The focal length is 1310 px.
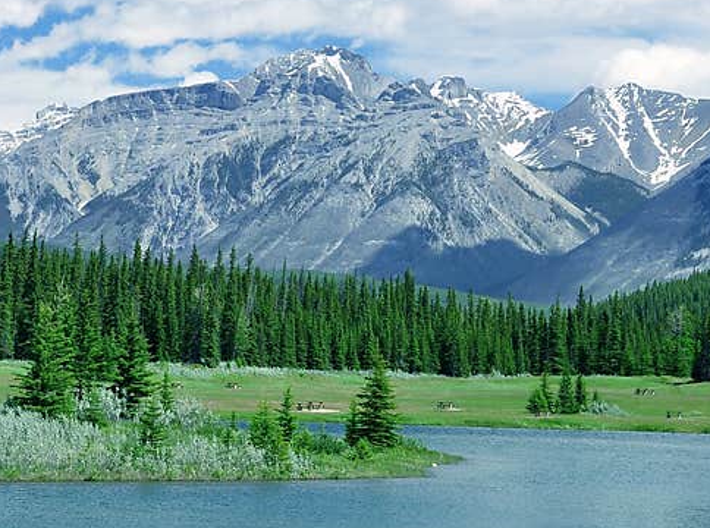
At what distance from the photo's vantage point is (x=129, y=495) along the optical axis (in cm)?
6863

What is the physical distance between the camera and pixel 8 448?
76.5 metres

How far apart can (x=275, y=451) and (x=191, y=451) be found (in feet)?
16.7

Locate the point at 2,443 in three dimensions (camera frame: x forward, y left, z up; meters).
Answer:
(76.93, 20.83, -10.62)

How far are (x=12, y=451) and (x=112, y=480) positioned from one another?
631cm

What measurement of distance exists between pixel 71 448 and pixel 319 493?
55.4ft

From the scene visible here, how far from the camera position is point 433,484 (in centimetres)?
7630

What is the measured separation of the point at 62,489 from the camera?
231 ft

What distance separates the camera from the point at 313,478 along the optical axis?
255ft

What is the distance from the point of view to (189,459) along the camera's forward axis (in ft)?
256

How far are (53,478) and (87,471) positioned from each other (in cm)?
207

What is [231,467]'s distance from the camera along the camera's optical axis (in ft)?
255

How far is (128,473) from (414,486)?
1661 cm

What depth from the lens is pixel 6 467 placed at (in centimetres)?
7461

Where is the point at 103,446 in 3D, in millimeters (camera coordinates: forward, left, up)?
(78562, 15136, -10988)

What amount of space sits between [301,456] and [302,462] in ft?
2.05

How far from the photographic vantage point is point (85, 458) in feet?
251

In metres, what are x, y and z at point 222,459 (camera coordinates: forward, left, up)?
(78.37, 7.95, -11.71)
